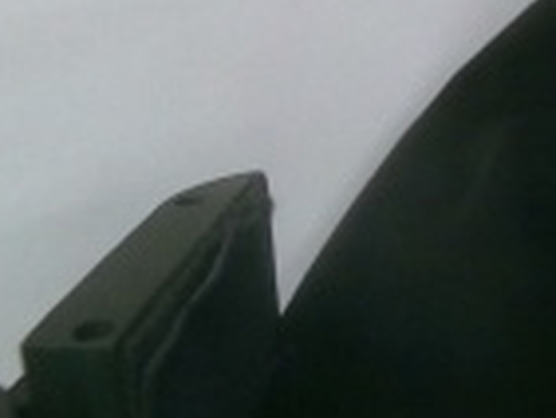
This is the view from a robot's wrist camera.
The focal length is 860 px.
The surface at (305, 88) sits 0.149 meters from the camera.
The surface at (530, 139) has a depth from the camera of 0.129 meters.
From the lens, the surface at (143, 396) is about 0.072 meters away.
